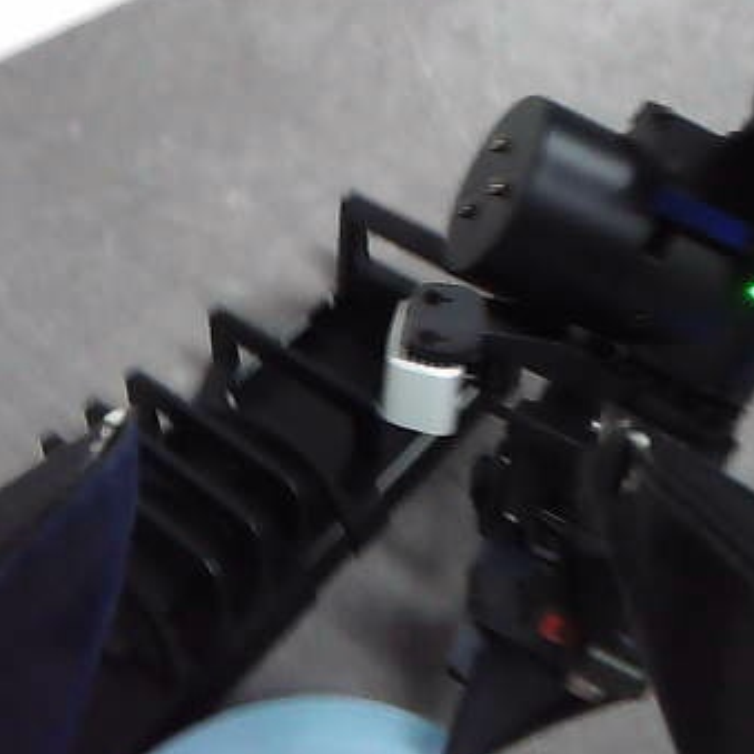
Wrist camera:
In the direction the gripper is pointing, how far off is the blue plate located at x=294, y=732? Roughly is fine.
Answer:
around 20 cm
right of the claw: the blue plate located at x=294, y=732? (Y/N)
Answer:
N
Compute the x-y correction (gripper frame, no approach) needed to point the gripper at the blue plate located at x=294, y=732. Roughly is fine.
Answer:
left by 3 cm and down by 25 cm
